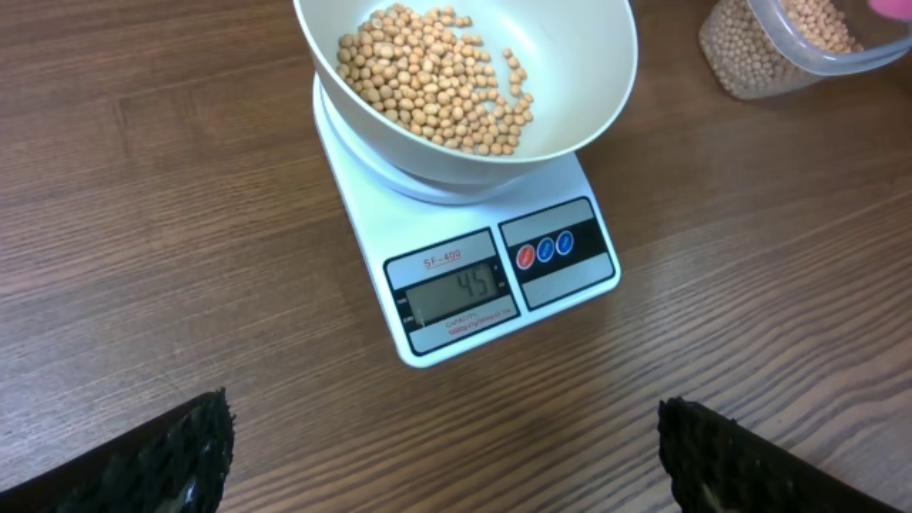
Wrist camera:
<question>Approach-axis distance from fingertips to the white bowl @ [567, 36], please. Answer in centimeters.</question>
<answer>Roughly 22.6cm</answer>
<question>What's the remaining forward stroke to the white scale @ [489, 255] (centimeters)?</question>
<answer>Roughly 17.0cm</answer>
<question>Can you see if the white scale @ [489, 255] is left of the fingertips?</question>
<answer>No</answer>
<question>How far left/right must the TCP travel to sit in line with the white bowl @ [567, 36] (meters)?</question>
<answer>0.065m right</answer>
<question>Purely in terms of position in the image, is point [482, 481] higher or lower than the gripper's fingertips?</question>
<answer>Lower</answer>
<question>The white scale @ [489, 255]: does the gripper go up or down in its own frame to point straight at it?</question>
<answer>Down</answer>
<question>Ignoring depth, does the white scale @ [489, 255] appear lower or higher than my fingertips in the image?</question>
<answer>Higher</answer>
